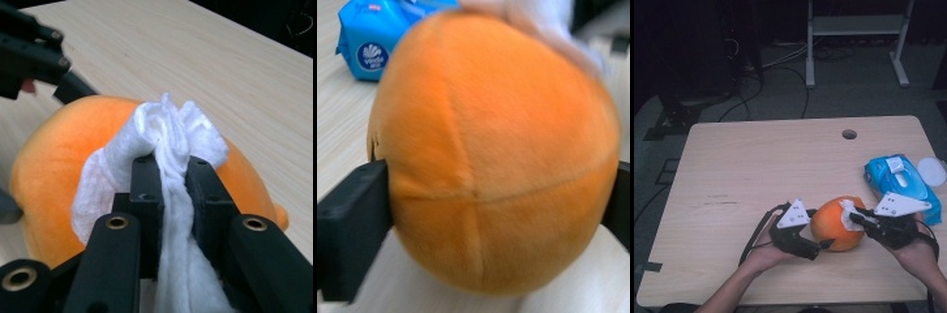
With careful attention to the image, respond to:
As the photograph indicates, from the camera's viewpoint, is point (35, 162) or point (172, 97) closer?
point (35, 162)

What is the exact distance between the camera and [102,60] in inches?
15.62

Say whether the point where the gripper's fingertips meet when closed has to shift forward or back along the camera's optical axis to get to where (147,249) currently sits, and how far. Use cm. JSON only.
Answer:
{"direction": "back", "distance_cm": 3.8}

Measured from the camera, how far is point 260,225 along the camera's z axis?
0.226ft

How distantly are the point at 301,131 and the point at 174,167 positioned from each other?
299 mm

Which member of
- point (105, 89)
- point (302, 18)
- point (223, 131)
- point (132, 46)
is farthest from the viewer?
point (302, 18)

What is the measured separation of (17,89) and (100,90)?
169 millimetres

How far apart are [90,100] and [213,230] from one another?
0.094 metres

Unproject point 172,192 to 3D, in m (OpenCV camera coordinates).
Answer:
(0.005, 0.011, 0.089)

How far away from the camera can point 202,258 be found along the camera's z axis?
76 millimetres

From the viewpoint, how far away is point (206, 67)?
1.376 feet

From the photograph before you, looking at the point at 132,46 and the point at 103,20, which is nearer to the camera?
the point at 132,46

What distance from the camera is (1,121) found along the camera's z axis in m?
0.291

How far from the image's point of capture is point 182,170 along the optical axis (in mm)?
96

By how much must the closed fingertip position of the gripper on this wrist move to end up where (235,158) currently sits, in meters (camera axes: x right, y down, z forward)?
(0.034, -0.006, 0.022)

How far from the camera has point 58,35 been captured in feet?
0.579

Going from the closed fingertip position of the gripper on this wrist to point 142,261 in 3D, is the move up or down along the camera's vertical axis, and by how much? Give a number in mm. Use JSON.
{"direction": "down", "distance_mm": 21}

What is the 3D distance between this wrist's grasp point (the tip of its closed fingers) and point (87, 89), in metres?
0.092

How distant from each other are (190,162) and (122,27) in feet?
1.450

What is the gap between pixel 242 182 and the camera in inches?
4.93

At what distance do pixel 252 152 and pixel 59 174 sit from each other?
242 mm

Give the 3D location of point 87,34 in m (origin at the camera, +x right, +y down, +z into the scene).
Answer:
(-0.110, -0.195, 0.447)

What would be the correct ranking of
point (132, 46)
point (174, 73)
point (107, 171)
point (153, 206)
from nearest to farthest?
point (153, 206) → point (107, 171) → point (174, 73) → point (132, 46)

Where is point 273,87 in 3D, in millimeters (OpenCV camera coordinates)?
(161, -95, 402)

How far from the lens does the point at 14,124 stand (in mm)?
291

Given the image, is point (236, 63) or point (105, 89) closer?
point (105, 89)
